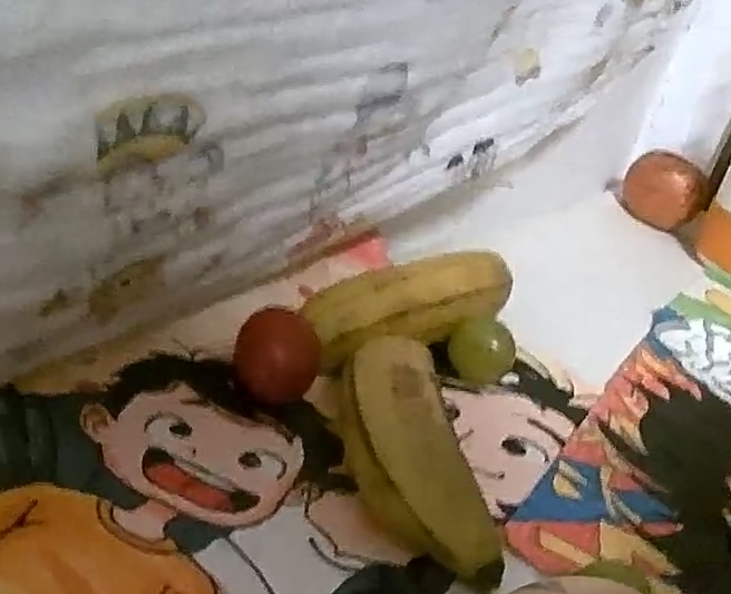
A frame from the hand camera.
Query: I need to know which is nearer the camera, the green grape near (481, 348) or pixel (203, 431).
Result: pixel (203, 431)
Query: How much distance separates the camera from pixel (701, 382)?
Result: 382 mm
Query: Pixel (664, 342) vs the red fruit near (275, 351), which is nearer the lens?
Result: the red fruit near (275, 351)
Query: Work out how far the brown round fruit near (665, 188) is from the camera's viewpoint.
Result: 592 mm
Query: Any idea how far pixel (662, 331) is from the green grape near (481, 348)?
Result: 160 mm
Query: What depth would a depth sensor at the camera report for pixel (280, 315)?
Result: 269 mm
